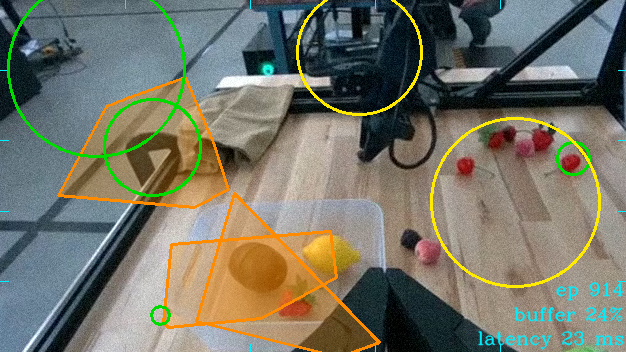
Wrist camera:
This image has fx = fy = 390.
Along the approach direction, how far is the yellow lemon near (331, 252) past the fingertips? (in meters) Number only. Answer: 0.293
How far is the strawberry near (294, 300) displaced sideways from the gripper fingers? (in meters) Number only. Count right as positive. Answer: -0.075
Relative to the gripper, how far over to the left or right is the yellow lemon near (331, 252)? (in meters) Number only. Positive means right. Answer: -0.036
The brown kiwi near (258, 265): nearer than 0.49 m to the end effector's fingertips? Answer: Yes
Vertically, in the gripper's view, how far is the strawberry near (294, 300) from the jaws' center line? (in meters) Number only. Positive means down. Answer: 0.166
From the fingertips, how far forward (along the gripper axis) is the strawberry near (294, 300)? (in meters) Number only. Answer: 0.264
